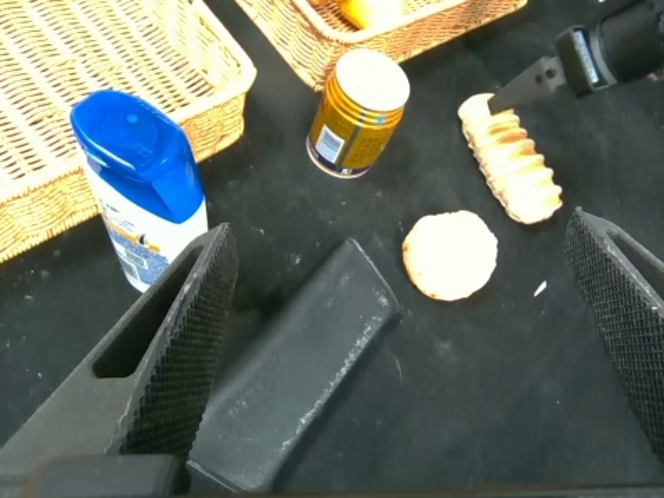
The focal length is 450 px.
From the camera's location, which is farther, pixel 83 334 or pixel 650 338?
pixel 83 334

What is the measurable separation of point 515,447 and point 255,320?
227mm

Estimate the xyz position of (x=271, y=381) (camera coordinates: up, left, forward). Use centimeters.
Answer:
(-8.2, 3.7, 28.2)

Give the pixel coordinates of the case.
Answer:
(296, 360)

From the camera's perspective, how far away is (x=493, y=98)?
39.6cm

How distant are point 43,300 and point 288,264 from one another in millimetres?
162

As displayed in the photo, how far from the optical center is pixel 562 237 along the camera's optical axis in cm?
44.6

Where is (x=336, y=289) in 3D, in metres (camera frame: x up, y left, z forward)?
(-0.029, -0.004, 0.316)

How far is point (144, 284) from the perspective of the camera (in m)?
0.293

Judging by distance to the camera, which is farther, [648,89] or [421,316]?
[648,89]

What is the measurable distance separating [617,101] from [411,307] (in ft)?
1.472

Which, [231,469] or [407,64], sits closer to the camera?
[231,469]

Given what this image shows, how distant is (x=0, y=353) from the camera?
0.282 m

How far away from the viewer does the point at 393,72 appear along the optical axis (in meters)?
0.345

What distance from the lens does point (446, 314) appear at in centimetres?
37.3

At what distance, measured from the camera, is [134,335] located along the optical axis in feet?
0.277

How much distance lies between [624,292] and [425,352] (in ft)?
0.892

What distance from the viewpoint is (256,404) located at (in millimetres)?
275
